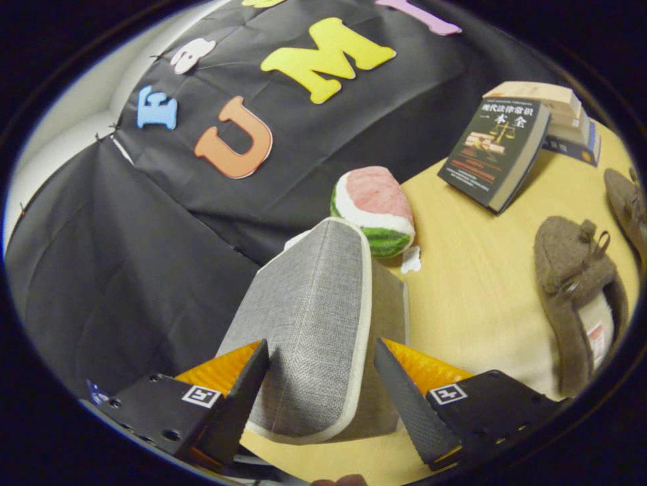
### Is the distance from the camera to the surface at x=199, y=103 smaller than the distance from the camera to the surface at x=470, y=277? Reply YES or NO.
NO.

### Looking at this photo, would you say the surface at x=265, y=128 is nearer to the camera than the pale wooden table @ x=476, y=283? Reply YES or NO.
NO.

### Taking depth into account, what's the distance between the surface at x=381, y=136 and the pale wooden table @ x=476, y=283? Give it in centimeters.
About 56.0 centimeters.

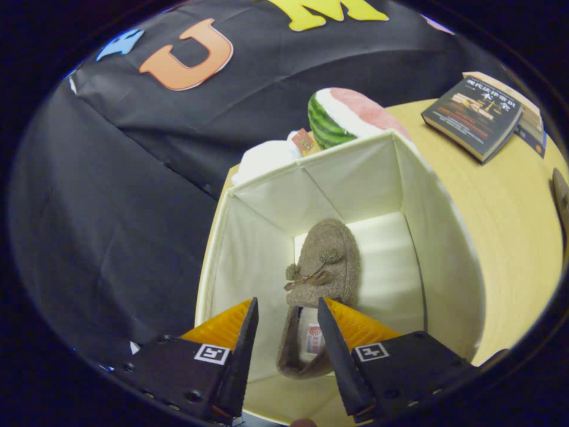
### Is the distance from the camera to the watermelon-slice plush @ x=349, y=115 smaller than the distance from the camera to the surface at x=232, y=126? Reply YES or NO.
YES.

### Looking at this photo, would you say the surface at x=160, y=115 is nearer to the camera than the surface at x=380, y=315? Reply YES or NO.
NO.

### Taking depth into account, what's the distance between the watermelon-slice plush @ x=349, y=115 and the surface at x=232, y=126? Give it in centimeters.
About 47.1 centimeters.

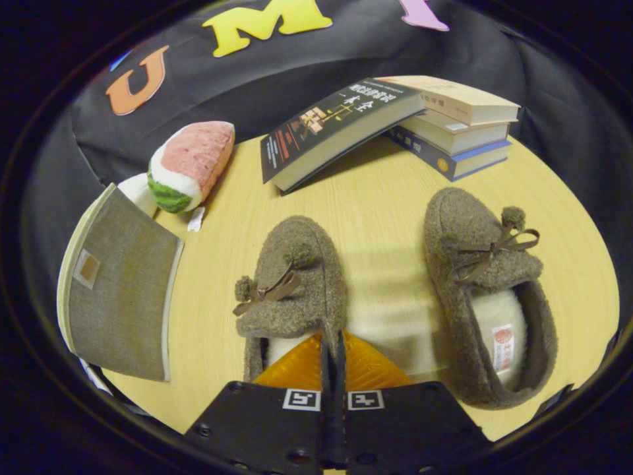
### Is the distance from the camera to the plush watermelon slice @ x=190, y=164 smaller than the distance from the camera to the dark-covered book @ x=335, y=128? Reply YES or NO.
NO.

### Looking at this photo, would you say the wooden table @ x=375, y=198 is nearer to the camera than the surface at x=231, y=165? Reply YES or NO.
YES.

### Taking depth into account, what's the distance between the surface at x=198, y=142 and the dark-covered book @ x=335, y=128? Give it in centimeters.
About 27.9 centimeters.

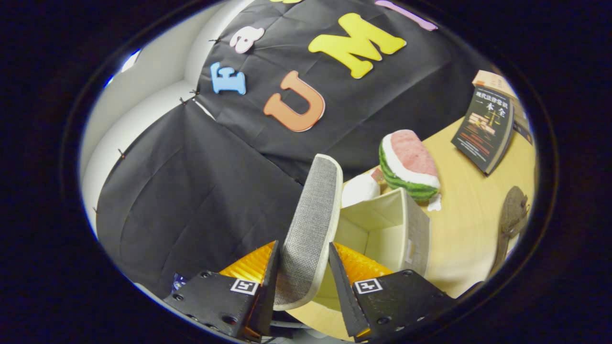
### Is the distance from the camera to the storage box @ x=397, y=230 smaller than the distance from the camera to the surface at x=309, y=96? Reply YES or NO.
YES.

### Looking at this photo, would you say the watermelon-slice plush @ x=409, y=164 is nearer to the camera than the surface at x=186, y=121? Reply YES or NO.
YES.

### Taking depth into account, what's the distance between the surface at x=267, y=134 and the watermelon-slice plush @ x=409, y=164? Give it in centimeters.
About 80.4 centimeters.

